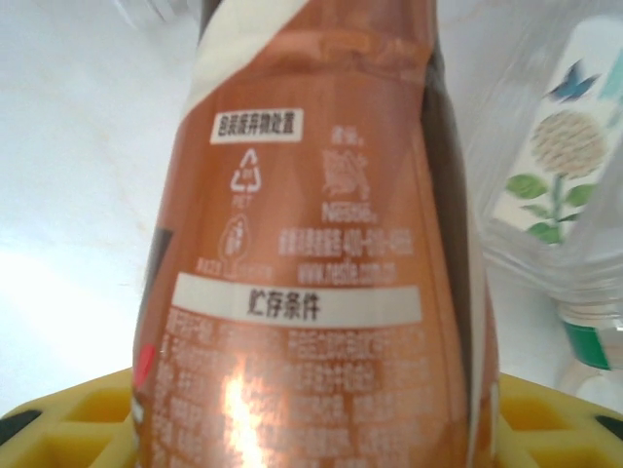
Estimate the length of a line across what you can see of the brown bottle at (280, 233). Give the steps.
True size: about 5.2 cm
Edge pixels: (156, 233), (472, 233)
Apparent size = 472 - 156 = 316 px
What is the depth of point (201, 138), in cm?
6.4
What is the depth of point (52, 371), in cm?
17.7
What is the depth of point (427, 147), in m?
0.06
